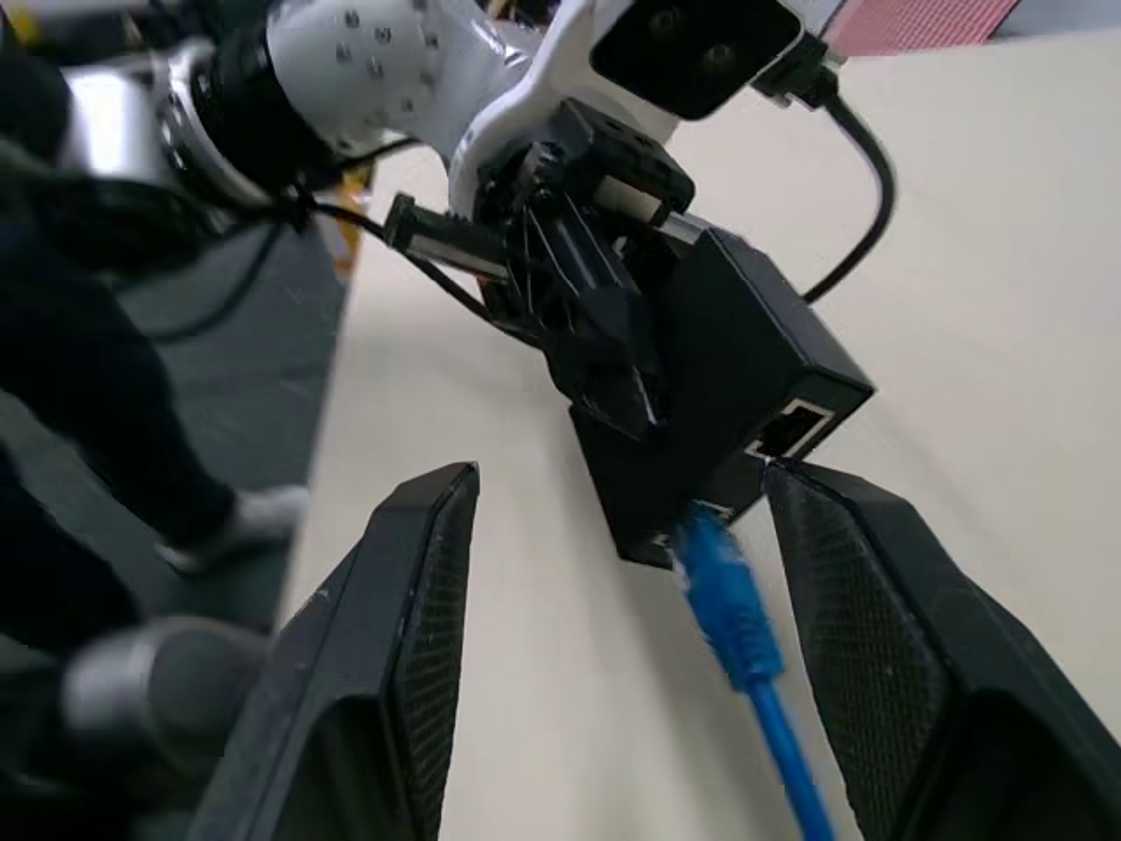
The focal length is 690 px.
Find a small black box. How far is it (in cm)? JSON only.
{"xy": [761, 381], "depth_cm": 12.1}
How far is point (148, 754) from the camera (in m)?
0.34
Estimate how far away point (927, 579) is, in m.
0.07
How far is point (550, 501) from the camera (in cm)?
28.1
